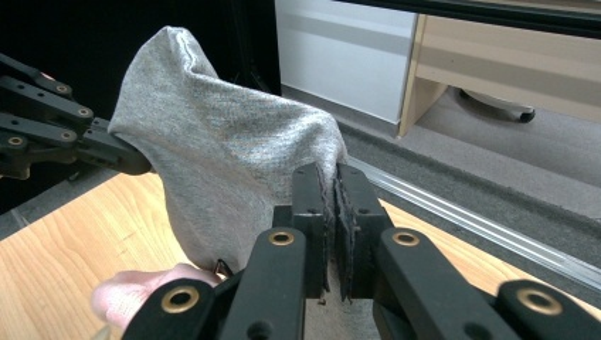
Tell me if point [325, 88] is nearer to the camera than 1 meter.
no
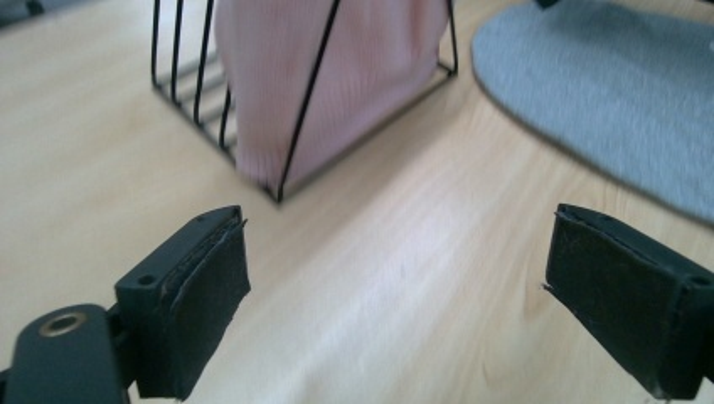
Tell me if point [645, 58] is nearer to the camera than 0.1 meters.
no
